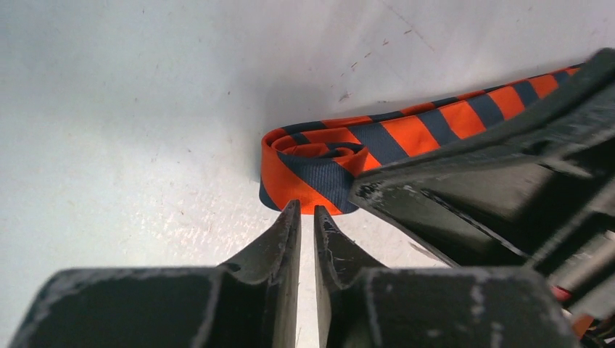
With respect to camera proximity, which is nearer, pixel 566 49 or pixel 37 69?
pixel 37 69

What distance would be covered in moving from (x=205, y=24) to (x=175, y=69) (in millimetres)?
26

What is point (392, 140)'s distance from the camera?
0.705 feet

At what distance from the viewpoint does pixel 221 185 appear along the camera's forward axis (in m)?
0.18

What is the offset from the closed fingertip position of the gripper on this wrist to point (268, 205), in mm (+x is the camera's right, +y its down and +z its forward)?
(-21, 0, 29)

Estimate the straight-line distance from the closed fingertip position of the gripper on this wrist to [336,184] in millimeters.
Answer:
21

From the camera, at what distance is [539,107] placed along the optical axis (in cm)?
13.1

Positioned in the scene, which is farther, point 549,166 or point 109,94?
point 109,94

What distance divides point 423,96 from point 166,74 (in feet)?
0.57

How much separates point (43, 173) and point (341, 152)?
0.468 ft

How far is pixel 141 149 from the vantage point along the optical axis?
155mm

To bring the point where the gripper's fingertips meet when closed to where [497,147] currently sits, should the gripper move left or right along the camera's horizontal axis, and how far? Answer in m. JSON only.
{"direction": "right", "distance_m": 0.079}

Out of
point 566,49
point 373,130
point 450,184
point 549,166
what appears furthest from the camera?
point 566,49

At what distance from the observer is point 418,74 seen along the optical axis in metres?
0.22

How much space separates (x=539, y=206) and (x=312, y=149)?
0.11 metres

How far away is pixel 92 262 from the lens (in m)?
0.16

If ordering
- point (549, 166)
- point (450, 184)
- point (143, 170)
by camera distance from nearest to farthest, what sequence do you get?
1. point (549, 166)
2. point (450, 184)
3. point (143, 170)

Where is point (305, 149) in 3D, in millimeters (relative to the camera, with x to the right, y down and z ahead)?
(-2, -14, 179)

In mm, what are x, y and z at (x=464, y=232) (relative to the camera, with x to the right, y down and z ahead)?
(72, 27, 144)

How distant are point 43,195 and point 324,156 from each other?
135 millimetres

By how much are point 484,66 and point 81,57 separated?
26.9 centimetres

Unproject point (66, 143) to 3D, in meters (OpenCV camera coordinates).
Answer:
(-0.111, -0.014, 0.140)

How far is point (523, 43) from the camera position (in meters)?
0.26

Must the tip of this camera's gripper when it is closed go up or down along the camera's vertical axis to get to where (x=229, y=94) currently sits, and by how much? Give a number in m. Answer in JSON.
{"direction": "up", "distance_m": 0.060}

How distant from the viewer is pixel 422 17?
206 millimetres

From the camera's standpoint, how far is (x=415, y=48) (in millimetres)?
212
